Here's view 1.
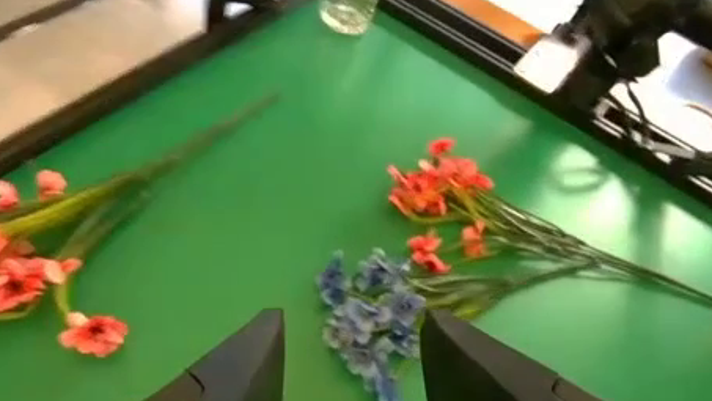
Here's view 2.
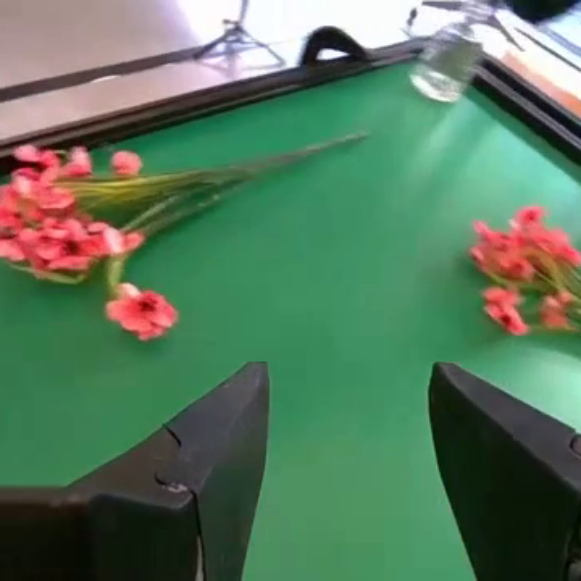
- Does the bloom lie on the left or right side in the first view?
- left
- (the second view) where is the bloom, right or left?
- left
